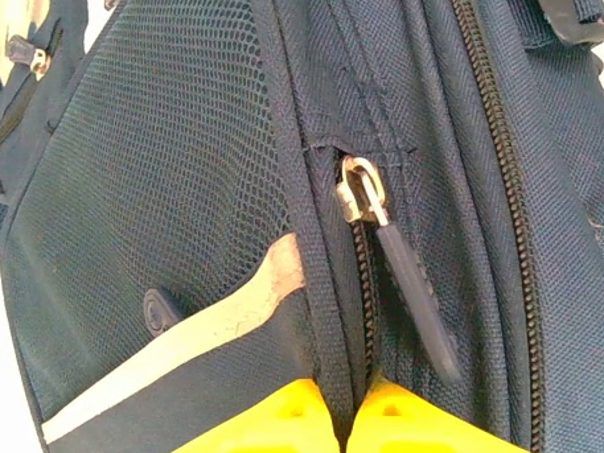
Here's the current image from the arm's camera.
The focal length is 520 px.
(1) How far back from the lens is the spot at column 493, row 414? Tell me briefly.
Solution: 10 centimeters.
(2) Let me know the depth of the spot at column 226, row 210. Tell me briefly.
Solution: The depth is 11 centimeters.
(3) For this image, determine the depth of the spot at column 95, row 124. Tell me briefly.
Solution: Around 14 centimeters.
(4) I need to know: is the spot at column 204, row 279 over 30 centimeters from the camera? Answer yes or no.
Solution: No
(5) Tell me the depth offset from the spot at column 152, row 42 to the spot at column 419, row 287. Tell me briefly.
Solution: Depth difference is -3 centimeters.
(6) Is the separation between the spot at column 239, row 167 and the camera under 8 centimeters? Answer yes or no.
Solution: No
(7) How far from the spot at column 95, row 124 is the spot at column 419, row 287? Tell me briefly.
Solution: Straight line: 10 centimeters.
